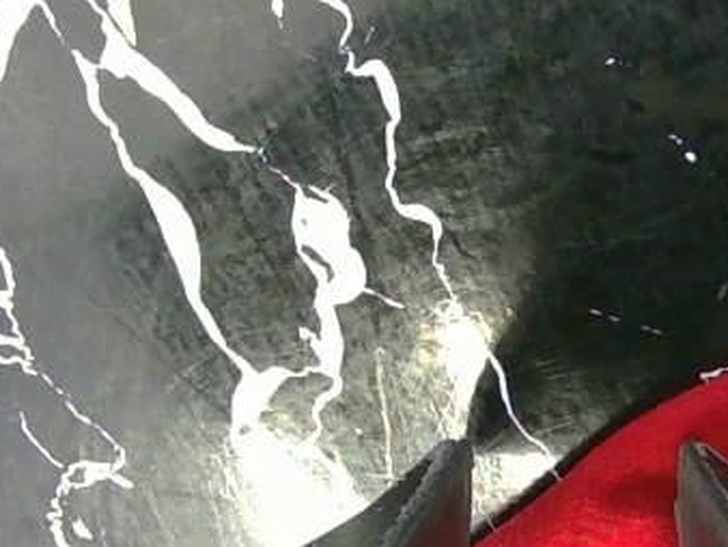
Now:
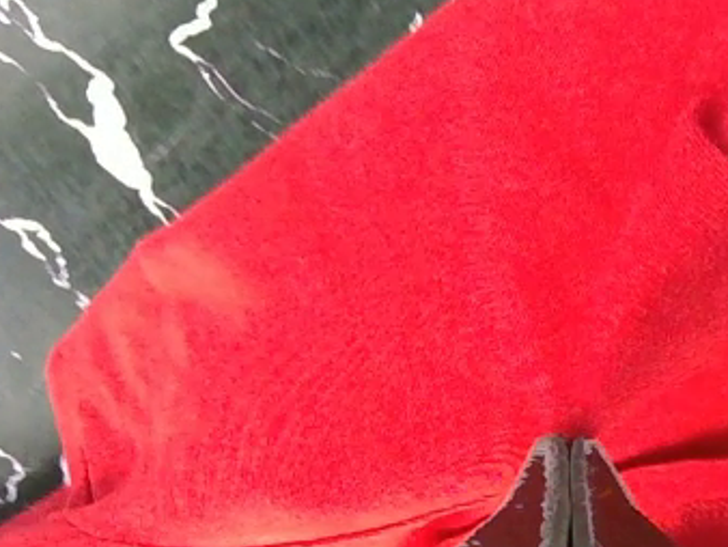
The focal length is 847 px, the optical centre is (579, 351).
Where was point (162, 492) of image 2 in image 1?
out of view
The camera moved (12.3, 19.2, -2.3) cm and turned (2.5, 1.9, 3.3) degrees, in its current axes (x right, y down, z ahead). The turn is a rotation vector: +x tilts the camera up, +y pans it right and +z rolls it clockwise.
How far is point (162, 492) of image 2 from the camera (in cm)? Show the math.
Match in image 1: out of view, so can't triangulate
Depth ~ 22.2 cm
